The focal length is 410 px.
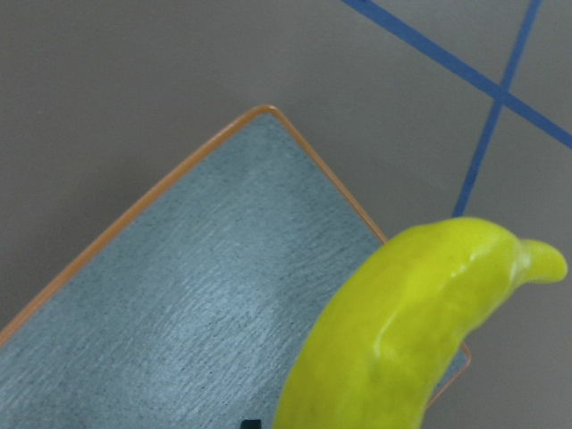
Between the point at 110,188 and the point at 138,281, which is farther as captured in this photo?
the point at 110,188

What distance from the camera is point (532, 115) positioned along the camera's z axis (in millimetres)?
333

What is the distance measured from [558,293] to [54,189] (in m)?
0.427

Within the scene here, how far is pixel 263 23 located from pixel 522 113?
0.729 feet

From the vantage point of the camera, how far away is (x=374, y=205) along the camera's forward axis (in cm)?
29.1

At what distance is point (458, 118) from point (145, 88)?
0.716ft

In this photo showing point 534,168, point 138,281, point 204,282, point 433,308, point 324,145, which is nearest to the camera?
point 433,308

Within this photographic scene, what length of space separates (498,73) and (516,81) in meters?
0.021

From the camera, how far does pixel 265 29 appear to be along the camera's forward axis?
0.783ft

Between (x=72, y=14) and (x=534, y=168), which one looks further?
(x=534, y=168)

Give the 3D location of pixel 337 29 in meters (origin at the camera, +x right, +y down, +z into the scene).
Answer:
(0.032, -0.115, 0.255)

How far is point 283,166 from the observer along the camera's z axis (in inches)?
7.78

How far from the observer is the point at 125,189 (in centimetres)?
22.7

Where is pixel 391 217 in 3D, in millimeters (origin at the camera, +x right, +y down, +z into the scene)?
(76, 1, 299)

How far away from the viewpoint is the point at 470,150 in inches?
12.42

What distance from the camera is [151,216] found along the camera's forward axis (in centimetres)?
18.1

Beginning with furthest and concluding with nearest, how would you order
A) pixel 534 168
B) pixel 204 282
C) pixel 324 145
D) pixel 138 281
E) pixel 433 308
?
pixel 534 168 → pixel 324 145 → pixel 204 282 → pixel 138 281 → pixel 433 308

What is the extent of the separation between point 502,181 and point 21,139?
333 mm

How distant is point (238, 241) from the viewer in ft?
0.697

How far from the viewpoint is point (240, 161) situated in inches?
7.43

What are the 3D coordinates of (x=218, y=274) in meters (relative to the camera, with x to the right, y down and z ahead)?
(-0.035, 0.031, 0.216)

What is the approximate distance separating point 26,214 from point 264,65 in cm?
15.1

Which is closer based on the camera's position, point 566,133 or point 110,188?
point 110,188
